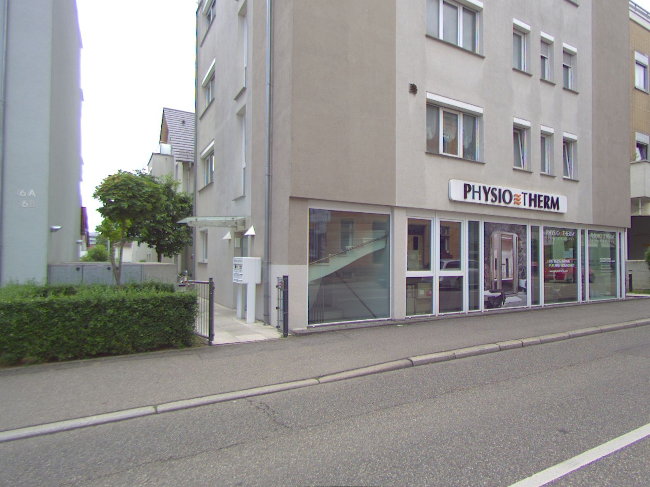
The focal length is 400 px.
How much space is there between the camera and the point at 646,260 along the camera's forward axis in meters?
15.5

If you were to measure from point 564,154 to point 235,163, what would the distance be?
10.6 meters

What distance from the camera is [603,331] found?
8.13 meters

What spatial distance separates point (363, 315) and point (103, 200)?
5.50 metres

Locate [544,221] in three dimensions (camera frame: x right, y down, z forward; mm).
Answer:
(6818, -661, 12030)

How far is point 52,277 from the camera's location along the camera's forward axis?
992 centimetres

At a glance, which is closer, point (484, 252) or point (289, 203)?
point (289, 203)

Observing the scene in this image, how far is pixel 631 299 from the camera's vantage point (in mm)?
12157

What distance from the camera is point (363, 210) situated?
9106 mm

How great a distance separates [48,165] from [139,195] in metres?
4.52

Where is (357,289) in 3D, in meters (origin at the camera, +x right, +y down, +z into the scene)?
(0.86, 1.14, 10.36)

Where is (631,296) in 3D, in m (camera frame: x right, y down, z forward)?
(10.61, 1.75, 13.28)

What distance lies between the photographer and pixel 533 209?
1150 cm

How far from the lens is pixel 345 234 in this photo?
9642mm

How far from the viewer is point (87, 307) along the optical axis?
598cm

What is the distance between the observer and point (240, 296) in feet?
31.8

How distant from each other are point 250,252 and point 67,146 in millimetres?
9678

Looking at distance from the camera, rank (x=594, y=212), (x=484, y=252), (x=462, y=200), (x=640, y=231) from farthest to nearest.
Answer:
(x=640, y=231)
(x=594, y=212)
(x=484, y=252)
(x=462, y=200)

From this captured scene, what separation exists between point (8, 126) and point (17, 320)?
19.7ft

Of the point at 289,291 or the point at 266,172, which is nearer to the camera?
the point at 289,291

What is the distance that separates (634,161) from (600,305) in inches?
414

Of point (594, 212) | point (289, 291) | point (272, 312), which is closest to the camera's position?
point (289, 291)

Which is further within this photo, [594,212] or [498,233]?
[594,212]
